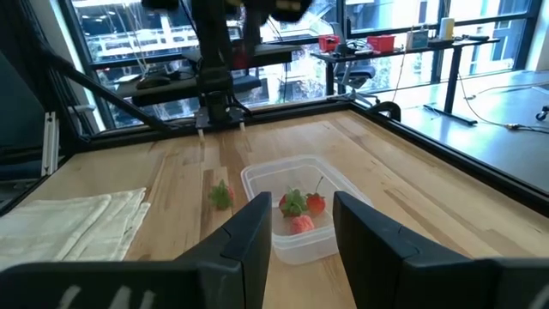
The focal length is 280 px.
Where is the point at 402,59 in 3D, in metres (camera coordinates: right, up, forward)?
(1.521, 1.178, 3.418)

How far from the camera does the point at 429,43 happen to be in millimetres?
2402

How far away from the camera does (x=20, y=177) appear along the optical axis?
612mm

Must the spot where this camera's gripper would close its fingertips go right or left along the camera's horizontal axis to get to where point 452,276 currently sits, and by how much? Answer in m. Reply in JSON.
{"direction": "right", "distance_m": 0.016}

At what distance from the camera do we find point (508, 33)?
3.73 metres

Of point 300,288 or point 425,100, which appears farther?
point 425,100

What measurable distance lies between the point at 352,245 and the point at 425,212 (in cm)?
33.5

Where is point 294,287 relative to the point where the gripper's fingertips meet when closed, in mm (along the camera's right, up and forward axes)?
(5, -116, 174)

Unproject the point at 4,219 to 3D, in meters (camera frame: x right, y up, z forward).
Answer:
(-0.411, -0.096, 0.413)

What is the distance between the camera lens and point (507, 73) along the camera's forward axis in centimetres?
396.9

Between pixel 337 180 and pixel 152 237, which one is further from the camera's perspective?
pixel 337 180

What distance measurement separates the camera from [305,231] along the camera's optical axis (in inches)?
13.96

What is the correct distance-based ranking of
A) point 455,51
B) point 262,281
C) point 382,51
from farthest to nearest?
point 455,51
point 382,51
point 262,281

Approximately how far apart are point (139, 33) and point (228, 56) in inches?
121.14

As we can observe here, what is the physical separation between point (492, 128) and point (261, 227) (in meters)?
3.20

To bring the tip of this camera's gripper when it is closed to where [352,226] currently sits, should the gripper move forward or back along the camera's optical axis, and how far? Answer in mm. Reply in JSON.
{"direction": "back", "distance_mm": 26}

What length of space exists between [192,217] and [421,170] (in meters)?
0.37

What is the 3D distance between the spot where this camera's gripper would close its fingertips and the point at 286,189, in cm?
34.4

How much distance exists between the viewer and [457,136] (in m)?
2.46

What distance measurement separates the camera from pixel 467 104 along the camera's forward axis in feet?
10.45

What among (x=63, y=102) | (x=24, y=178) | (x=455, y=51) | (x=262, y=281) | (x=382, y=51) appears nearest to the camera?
(x=262, y=281)

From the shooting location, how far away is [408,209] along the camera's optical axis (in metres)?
0.38

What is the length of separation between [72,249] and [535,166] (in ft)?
8.50

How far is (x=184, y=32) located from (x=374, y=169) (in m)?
3.32

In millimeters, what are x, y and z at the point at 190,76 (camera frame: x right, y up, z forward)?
(-369, 324, 1149)

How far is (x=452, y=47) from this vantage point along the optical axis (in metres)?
2.36

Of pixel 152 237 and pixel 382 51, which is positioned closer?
pixel 152 237
